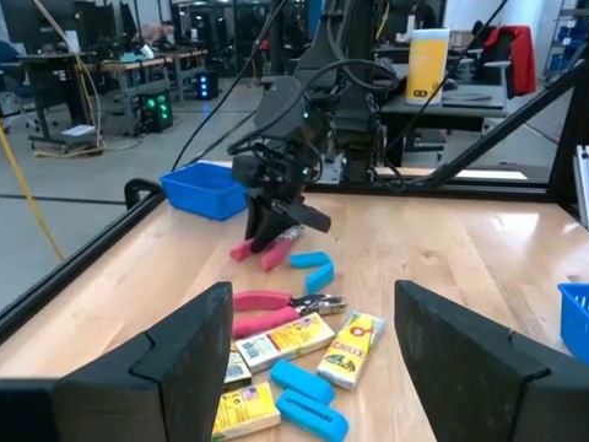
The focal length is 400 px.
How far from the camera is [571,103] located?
25.96 inches

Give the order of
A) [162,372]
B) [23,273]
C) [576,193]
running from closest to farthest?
[162,372] → [576,193] → [23,273]

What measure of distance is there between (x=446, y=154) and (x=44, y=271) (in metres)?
3.24

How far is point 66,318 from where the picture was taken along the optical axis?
42.8 cm

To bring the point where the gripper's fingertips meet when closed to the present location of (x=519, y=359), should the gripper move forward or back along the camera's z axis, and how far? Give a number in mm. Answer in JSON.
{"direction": "back", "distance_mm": 45}

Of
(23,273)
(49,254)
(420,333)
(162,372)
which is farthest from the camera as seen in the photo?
(49,254)

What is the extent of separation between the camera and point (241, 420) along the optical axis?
0.30m

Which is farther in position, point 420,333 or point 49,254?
point 49,254

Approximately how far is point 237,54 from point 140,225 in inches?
199.36

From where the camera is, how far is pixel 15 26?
357.0cm

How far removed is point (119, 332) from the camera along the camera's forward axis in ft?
1.34

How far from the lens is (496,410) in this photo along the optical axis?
2.57 inches

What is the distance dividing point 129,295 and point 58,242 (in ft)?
7.28

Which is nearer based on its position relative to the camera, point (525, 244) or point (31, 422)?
point (31, 422)

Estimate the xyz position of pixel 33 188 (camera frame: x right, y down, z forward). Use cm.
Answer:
(-211.8, -26.4, 310.2)

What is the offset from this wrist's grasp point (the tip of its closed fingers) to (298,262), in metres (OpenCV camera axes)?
(0.000, 0.034, 0.411)

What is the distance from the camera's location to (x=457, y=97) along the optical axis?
4.277ft

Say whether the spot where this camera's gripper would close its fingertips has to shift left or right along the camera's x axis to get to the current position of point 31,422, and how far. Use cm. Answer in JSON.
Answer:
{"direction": "left", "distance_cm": 2.9}

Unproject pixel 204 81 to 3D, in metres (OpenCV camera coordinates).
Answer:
(-1.200, -1.844, 5.217)

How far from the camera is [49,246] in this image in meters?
2.29

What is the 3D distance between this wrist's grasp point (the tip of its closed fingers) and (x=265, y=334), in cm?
29.4

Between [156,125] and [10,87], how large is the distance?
1.89 metres

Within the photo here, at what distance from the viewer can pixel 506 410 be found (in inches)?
2.48

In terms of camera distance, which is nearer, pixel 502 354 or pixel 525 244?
pixel 502 354

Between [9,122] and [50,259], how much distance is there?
13.238 ft

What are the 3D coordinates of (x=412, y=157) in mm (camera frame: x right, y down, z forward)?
(1055, -566, 3621)

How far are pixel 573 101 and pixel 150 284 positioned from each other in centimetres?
70.1
